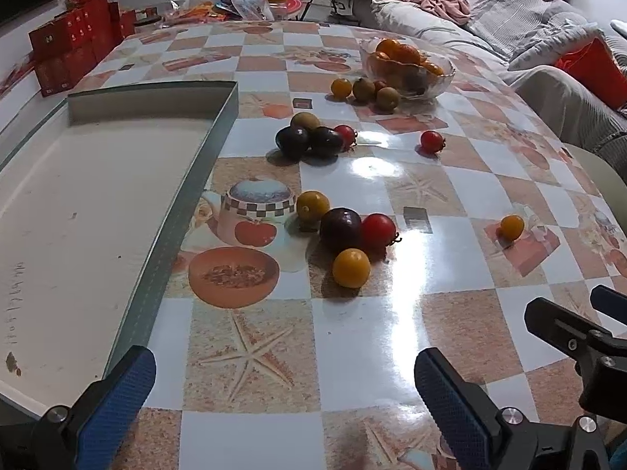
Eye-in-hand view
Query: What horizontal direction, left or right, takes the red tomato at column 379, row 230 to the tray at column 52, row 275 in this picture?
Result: Left
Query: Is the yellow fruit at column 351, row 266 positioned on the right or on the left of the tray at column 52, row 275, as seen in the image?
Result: Right
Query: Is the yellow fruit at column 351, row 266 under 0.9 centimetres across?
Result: Nope
